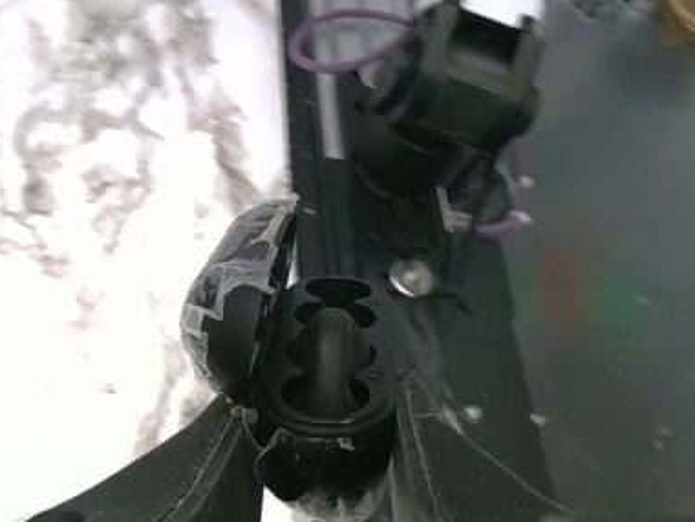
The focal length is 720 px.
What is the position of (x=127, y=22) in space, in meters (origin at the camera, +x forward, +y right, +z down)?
(0.524, -0.158, -0.170)

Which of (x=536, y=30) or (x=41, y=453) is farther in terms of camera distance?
(x=536, y=30)

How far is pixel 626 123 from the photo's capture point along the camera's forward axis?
0.660m

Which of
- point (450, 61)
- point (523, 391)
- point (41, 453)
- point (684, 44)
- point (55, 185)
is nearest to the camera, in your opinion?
point (41, 453)

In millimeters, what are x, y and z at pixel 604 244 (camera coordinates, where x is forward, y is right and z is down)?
(567, 205, -13)

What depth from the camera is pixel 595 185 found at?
0.600m

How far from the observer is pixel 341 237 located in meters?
0.484

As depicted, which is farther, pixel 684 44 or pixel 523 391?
pixel 684 44

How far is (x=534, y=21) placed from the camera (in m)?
0.407

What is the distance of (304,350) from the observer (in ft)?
0.390

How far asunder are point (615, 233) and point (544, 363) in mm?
156

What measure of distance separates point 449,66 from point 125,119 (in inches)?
8.54

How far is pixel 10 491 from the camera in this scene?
1.108 ft

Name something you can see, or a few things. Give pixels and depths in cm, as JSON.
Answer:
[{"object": "case", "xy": [320, 374], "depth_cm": 11.5}]

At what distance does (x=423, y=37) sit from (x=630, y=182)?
302 mm

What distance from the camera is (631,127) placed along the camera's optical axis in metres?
0.662

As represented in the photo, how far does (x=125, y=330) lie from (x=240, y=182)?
0.439 ft

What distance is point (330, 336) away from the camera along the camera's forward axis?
121mm
